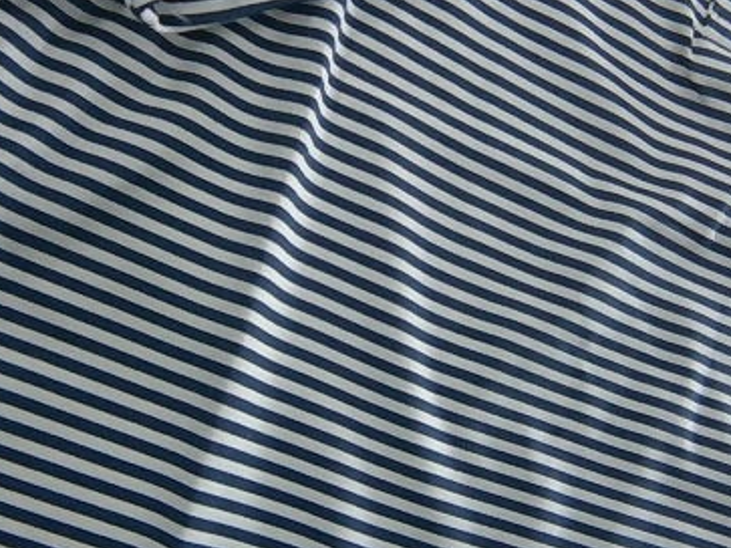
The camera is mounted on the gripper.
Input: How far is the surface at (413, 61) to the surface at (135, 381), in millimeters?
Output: The surface at (413, 61) and the surface at (135, 381) are 120 mm apart.
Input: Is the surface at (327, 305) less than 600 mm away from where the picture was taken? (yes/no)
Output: Yes
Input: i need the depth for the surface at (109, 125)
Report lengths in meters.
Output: The camera sees the surface at (109, 125) at a depth of 0.240 m.
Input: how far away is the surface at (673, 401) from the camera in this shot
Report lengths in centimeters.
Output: The camera sees the surface at (673, 401) at a depth of 29.7 cm.
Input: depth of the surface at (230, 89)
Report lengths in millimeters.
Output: Along the camera's viewing axis, the surface at (230, 89) is 253 mm out.
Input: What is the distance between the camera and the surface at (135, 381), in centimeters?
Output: From the viewpoint of this photo, the surface at (135, 381) is 23.6 cm away.
